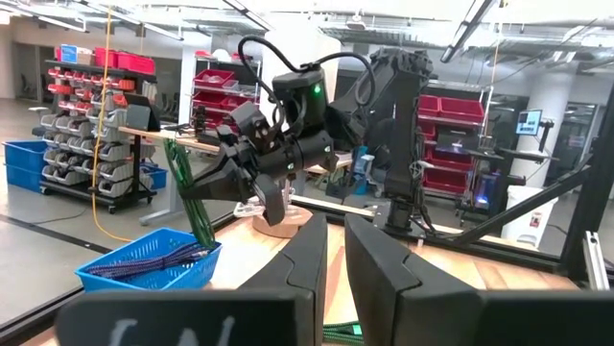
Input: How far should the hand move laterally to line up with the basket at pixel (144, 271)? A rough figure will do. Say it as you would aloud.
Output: left twenty-three centimetres
